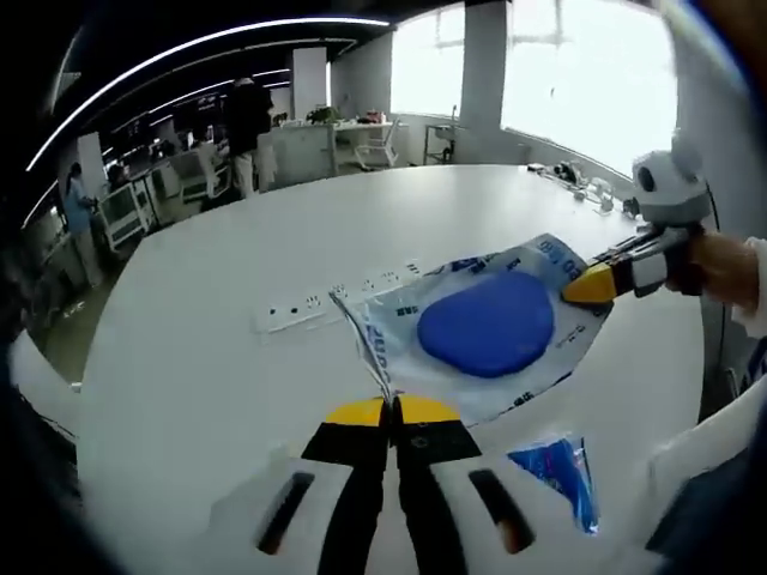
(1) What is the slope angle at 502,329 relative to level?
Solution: around 12°
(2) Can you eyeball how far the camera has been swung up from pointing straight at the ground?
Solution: around 49°
